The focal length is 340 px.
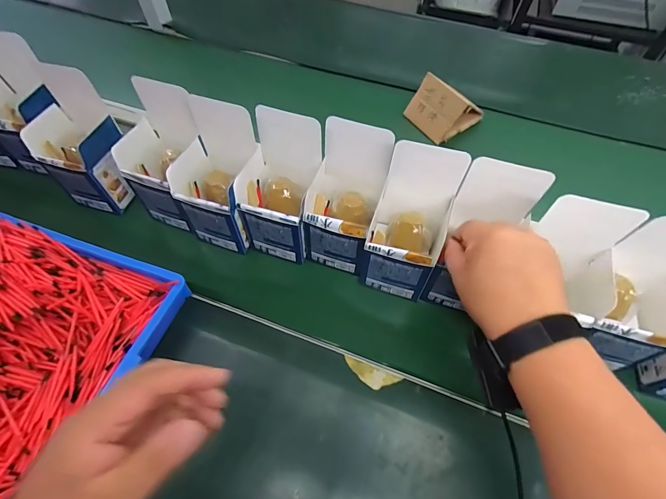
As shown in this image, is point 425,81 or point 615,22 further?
point 615,22

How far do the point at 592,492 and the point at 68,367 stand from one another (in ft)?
1.56

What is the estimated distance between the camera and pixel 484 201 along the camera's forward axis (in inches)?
14.87

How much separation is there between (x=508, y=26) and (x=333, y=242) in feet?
6.00

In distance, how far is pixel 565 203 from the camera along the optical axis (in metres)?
0.32

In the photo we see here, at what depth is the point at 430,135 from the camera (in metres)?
0.63

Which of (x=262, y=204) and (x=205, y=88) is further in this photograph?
(x=205, y=88)

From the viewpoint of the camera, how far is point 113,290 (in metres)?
0.42

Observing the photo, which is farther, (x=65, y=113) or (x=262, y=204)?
(x=65, y=113)

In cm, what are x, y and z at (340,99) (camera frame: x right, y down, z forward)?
(2.2, -45.9, 105.2)

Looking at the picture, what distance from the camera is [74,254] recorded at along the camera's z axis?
42.9cm

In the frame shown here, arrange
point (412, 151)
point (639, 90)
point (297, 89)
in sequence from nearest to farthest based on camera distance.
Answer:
1. point (412, 151)
2. point (639, 90)
3. point (297, 89)

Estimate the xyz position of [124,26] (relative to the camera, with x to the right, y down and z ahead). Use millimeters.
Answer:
(-501, -536, 830)

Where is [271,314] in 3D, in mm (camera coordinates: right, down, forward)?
(-102, 108, 576)

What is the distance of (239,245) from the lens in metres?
0.48

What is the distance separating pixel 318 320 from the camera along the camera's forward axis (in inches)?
22.88

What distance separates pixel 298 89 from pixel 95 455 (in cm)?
103.0

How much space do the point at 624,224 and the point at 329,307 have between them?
0.40 meters

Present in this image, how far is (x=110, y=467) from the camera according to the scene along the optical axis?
194 millimetres

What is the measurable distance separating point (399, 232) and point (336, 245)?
0.08 meters

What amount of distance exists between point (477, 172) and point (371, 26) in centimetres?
76.2

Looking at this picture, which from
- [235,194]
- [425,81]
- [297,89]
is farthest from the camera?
[297,89]

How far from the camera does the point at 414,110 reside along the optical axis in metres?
0.64
